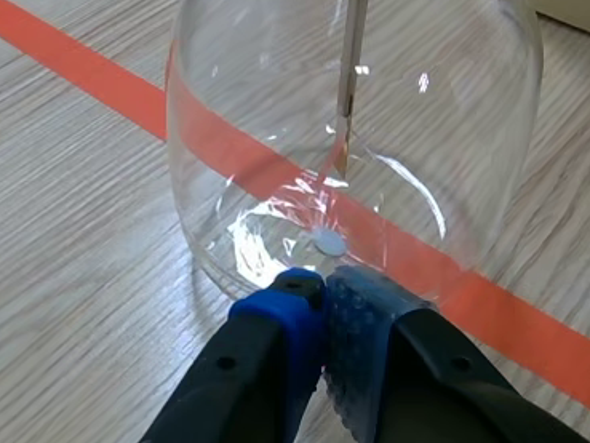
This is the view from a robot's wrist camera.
From where the picture was taken, pixel column 563, row 175 is about 0.222 m away.
In this image, the depth of pixel column 107, row 357 is roughly 0.174 m.
From where the picture was taken, pixel column 475, row 74 is about 0.144 m away.
Straight-line distance, pixel column 493, row 392 to pixel column 232, row 408: 0.041 m.
